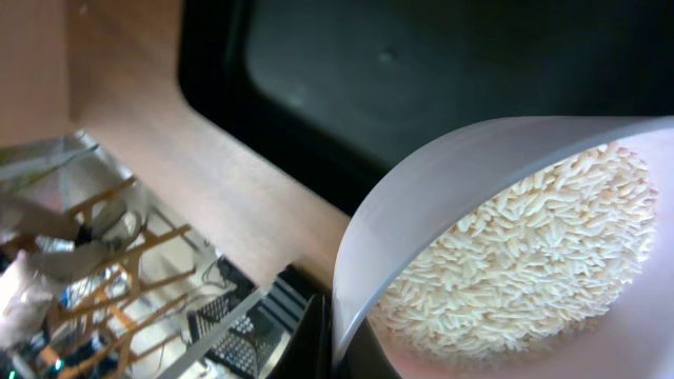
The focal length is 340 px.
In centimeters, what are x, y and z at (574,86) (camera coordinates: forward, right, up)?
(17.3, 12.1, 5.3)

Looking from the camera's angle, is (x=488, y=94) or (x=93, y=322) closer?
(x=488, y=94)

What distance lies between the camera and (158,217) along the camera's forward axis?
153.8 centimetres

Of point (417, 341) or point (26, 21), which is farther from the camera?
point (26, 21)

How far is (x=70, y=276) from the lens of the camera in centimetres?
106.1

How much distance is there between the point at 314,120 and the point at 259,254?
0.158 m

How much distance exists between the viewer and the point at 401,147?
232 mm

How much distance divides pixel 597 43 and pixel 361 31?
0.126 metres

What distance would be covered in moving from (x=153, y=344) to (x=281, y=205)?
2.128 m

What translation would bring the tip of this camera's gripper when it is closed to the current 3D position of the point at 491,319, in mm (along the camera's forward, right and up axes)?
(38, 61, -17)

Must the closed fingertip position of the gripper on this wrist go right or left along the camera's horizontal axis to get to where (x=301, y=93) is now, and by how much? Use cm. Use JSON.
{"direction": "left", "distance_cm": 2.6}

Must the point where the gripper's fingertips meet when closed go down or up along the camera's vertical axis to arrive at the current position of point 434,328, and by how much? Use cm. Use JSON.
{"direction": "down", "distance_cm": 2.0}

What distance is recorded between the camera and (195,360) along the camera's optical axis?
1223 mm

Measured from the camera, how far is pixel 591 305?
13.1 cm

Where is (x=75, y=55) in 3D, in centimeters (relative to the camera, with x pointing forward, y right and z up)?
(37.5, -29.2, 14.9)

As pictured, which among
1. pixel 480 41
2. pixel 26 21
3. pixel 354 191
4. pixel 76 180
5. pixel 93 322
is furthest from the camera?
pixel 93 322

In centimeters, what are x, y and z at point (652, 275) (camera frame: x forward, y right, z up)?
(12.1, 11.2, -3.1)

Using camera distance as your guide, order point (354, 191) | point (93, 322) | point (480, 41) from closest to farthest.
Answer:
point (480, 41) → point (354, 191) → point (93, 322)

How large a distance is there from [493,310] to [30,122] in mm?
501

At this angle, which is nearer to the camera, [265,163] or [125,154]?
[265,163]

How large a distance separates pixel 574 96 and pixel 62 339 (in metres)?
2.169

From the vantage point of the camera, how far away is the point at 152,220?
1.491 metres

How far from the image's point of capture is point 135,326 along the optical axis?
1.707 meters

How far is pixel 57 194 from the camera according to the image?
154.0 cm

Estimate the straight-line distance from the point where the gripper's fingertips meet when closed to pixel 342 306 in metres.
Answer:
0.017

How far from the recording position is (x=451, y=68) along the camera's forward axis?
199 millimetres

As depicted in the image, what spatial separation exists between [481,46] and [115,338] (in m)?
2.094
